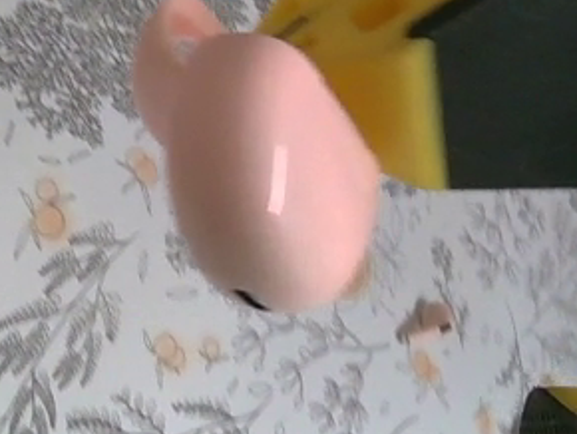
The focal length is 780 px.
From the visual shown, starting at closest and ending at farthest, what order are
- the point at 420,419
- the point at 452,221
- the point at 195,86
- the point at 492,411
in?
the point at 195,86
the point at 420,419
the point at 492,411
the point at 452,221

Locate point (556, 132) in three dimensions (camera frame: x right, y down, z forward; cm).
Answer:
(4.8, -1.6, 14.3)

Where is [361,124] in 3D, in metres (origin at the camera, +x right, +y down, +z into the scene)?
(0.013, -0.017, 0.138)

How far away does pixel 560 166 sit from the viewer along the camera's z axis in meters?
0.15

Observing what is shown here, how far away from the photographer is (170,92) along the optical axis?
0.378 feet

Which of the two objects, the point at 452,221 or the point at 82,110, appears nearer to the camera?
the point at 82,110

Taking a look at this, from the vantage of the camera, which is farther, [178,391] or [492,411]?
[492,411]

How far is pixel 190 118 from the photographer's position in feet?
0.35

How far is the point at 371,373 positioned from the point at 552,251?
0.20 m

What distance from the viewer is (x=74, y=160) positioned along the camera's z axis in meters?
0.27

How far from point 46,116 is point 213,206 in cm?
18.4

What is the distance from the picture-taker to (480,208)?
451 mm

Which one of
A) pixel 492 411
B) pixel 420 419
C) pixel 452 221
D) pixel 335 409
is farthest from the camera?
pixel 452 221

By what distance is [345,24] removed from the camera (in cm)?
13.6

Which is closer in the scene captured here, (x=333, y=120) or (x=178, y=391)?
(x=333, y=120)

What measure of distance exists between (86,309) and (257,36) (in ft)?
0.56

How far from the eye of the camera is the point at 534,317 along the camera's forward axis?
45.0cm

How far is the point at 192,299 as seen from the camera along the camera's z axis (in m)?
0.29

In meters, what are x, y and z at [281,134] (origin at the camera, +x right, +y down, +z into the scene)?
(-0.001, -0.012, 0.108)

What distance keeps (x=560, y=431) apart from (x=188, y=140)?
0.06 m

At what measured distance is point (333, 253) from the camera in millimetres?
119
